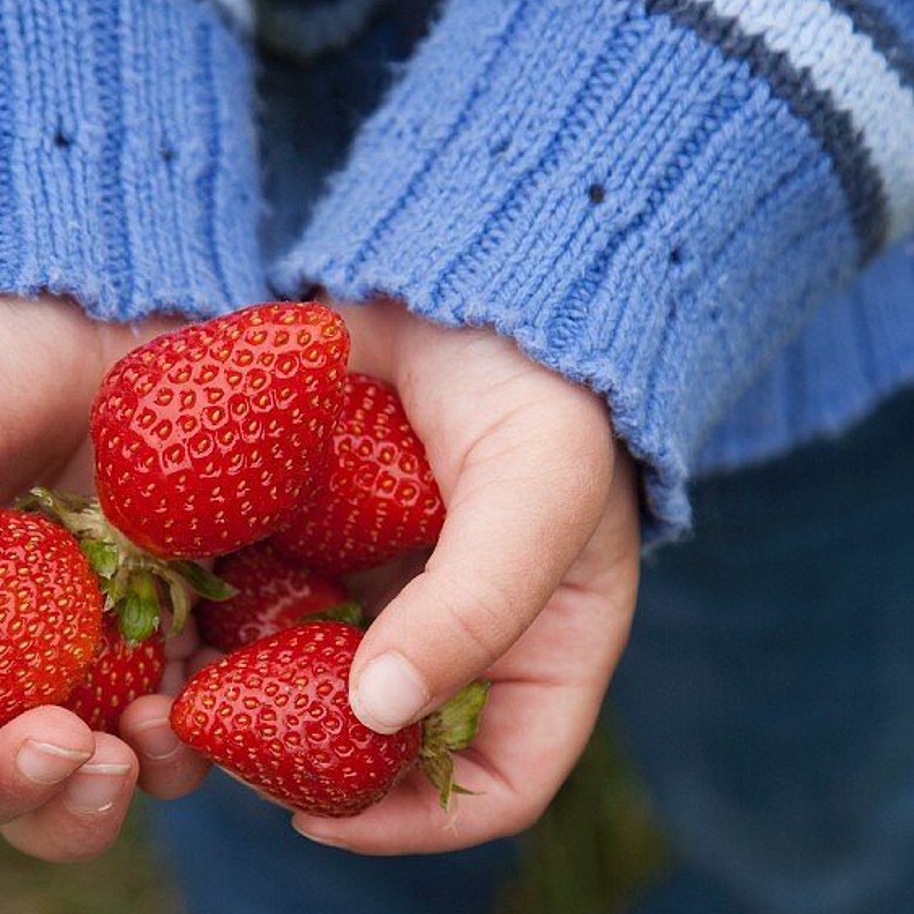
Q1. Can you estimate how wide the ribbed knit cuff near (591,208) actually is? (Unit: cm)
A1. around 8.0 centimeters

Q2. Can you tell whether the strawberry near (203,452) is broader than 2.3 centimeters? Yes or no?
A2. yes

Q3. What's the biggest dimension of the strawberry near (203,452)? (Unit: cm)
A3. around 6.0 centimeters

